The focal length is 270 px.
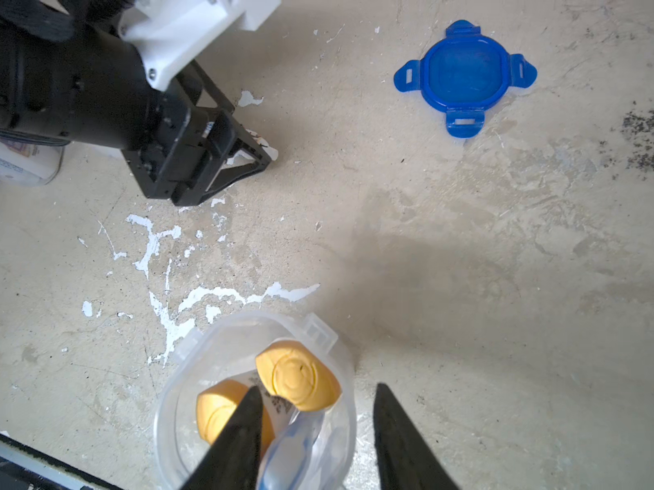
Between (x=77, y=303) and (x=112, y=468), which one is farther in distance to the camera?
(x=77, y=303)

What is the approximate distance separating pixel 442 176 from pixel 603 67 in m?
0.180

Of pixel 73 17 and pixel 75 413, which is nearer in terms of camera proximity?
pixel 73 17

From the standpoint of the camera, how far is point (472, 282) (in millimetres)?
241

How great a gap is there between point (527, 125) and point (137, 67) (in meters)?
0.316

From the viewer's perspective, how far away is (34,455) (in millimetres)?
251

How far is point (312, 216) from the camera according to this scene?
10.71 inches

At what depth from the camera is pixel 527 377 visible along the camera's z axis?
0.221 meters

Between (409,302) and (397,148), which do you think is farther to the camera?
(397,148)

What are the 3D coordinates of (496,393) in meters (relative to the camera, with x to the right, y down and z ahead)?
(0.131, 0.107, 0.221)

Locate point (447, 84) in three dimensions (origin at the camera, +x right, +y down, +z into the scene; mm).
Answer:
(120, -150, 280)

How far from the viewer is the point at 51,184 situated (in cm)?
32.2

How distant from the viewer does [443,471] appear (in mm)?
63

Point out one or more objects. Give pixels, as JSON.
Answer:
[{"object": "tumbler", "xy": [173, 394]}]

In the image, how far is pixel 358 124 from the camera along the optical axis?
0.289 m

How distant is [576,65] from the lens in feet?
0.905

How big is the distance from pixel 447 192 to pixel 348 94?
0.144 meters

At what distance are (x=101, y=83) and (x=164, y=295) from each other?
19.4 centimetres
